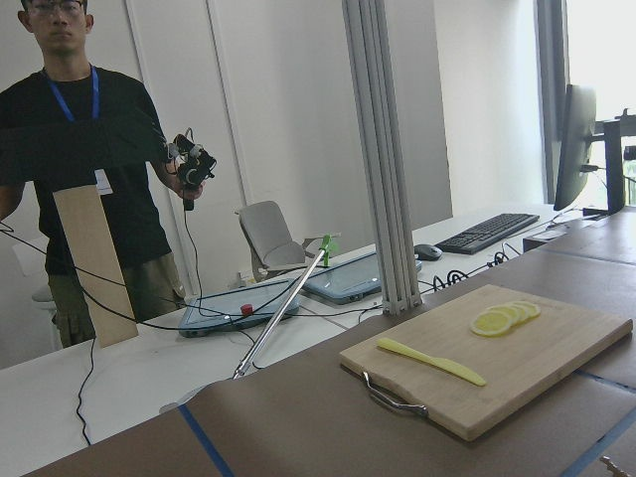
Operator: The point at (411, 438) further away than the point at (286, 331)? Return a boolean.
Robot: False
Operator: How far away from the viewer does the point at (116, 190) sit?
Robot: Around 146.0 centimetres
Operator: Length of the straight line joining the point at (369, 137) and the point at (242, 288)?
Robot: Around 71.9 centimetres
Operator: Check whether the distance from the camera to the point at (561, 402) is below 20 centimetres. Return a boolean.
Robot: False
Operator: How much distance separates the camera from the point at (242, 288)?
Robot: Around 130.2 centimetres
